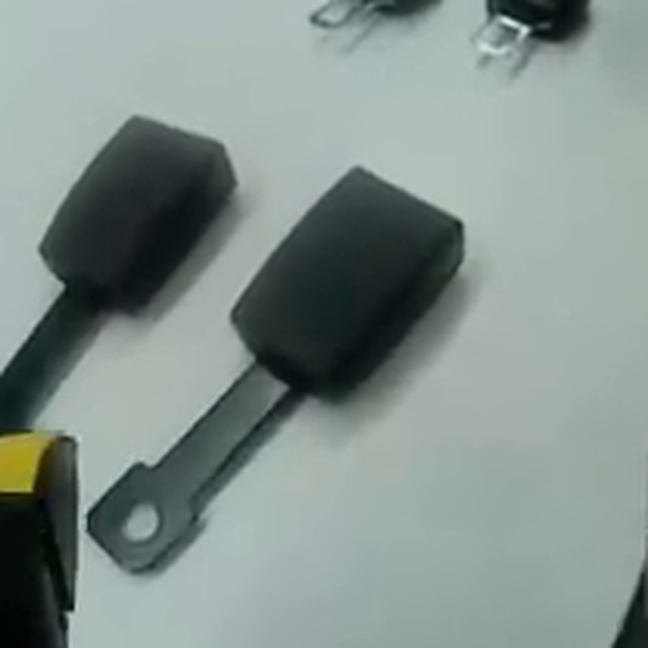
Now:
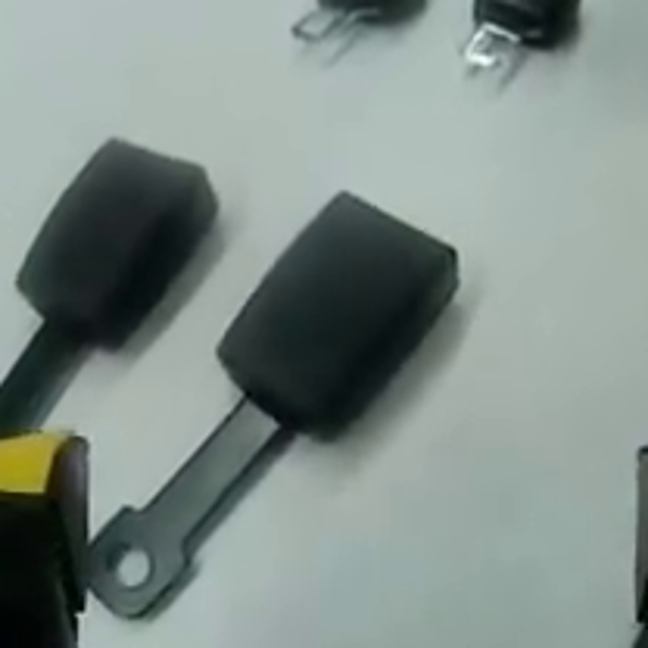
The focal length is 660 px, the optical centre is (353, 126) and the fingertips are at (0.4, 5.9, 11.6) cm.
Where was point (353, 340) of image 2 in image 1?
[362, 308]
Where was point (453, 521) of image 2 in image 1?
[456, 486]
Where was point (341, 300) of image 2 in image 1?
[351, 270]
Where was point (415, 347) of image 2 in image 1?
[422, 315]
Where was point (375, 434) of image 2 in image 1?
[382, 398]
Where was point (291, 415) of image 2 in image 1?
[301, 379]
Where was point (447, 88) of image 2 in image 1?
[459, 76]
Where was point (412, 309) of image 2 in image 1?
[420, 279]
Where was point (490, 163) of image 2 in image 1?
[501, 148]
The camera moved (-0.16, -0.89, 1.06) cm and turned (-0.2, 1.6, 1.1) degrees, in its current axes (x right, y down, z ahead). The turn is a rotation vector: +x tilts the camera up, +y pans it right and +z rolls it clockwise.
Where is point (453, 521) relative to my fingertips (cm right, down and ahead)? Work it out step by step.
In image 1: (456, 486)
Lens distortion: too large to triangulate
Estimated depth ≈ 17.5 cm
Right of the camera ≈ 3.1 cm
Down from the camera ≈ 12.2 cm
From the fingertips = (right, down, depth) - fingertips = (3.1, 12.2, 17.5) - (0.4, 5.9, 11.6) = (2.7, 6.3, 5.9) cm
Between the fingers? no
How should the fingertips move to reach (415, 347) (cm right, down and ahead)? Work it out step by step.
In image 1: (422, 315)
Lens distortion: small
Corrected for the turn = (422, 315) rotated by (0.2, -1.6, -1.1) degrees = (407, 311)
Disparity in y = 311 - 347 = -36 px
Pixels from centre = 311 - 126 = 185 px
Depth = (focal length × move down - pixels from centre × move ahead) / disparity = (660 × (-0.89) - 185 × 1.06) / (-36) = (-587.4 - 196.1) / (-36) = -783.5 / (-36) = 21.8 cm
Right of the camera ≈ 2.2 cm
Down from the camera ≈ 7.6 cm
From the fingertips = (right, down, depth) - fingertips = (2.2, 7.6, 21.8) - (0.4, 5.9, 11.6) = (1.8, 1.7, 10.2) cm
Between the fingers? no
